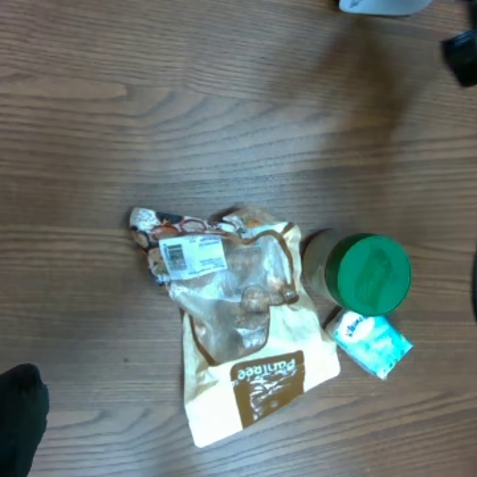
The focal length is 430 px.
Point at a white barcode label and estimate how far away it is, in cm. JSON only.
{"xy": [194, 256], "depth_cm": 34.7}
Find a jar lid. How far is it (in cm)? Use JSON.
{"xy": [367, 264], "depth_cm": 34.1}
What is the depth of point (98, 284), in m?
0.372
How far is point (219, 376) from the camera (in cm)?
37.5
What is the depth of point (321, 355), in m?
0.404
